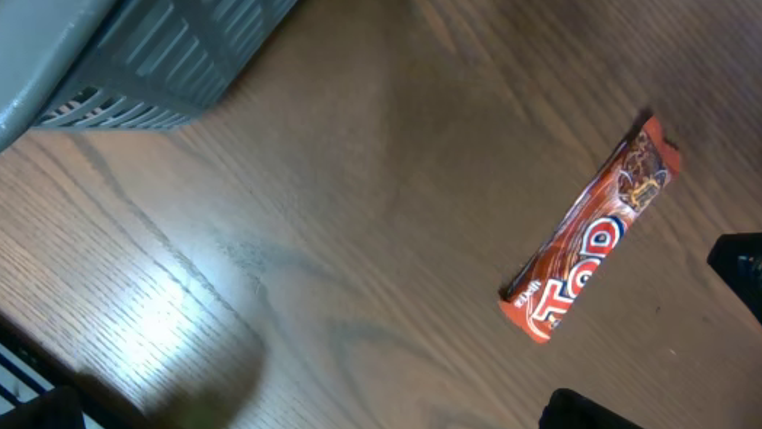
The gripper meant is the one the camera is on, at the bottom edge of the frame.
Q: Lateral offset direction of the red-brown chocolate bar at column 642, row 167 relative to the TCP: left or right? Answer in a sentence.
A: To grasp the red-brown chocolate bar at column 642, row 167, the jaws have to slide right.
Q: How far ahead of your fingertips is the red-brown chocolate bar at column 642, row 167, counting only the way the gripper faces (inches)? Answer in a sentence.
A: The gripper's remaining advance to be level with the red-brown chocolate bar at column 642, row 167 is 10.5 inches.
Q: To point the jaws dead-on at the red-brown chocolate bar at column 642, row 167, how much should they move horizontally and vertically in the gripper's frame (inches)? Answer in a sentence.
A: In gripper coordinates, pointing the fingers straight at the red-brown chocolate bar at column 642, row 167 calls for a shift of 9.6 inches right and 1.0 inches down.
